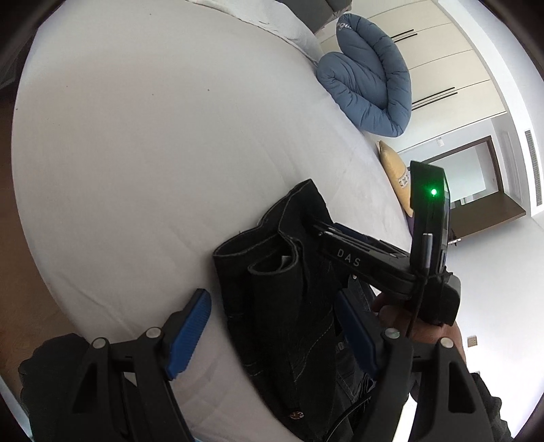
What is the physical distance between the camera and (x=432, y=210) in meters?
0.11

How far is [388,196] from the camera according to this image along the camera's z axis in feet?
2.49

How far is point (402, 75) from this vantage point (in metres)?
0.55

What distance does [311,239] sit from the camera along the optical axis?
7.84 inches

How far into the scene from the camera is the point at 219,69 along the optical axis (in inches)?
8.01

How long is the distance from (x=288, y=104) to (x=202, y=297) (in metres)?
0.33

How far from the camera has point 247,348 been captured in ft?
0.40

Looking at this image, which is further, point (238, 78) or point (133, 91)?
point (238, 78)

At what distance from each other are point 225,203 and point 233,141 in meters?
0.07

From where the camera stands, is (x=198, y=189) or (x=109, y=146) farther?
(x=198, y=189)

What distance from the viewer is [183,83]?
0.510ft

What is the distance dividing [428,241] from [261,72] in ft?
1.17

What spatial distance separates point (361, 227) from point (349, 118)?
1.929 ft

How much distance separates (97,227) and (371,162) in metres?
0.84

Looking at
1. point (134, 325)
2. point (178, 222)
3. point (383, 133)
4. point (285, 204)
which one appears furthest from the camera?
point (383, 133)

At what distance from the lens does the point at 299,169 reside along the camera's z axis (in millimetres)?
252

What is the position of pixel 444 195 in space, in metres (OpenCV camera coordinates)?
(0.115, -0.024, 0.101)

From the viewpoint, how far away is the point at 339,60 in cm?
59.3

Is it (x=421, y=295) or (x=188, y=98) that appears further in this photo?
(x=188, y=98)

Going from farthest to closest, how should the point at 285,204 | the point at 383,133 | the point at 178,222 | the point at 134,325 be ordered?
the point at 383,133, the point at 285,204, the point at 178,222, the point at 134,325

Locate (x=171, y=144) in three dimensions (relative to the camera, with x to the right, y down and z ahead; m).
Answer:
(-0.073, -0.065, 0.133)

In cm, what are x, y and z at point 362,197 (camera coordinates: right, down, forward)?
(20.8, -7.7, 43.0)

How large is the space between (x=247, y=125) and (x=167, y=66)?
0.380 feet
